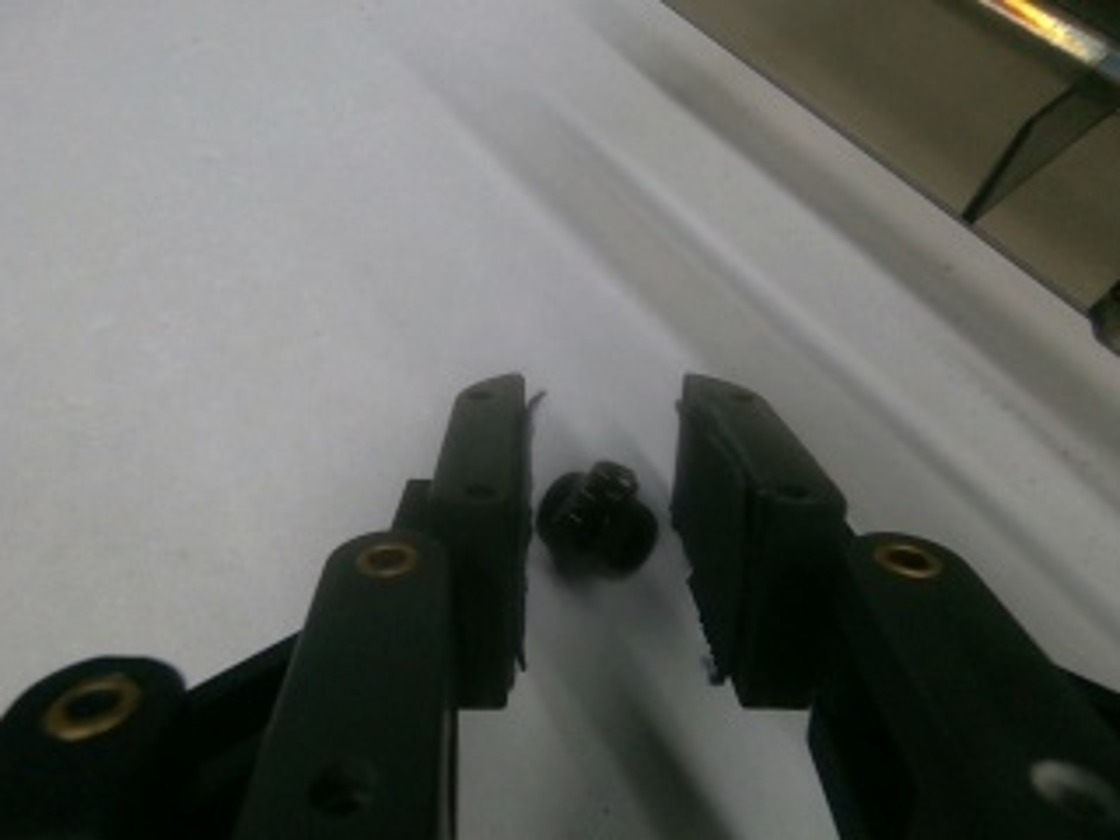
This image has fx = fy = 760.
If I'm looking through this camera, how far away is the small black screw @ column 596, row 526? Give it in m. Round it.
0.11 m
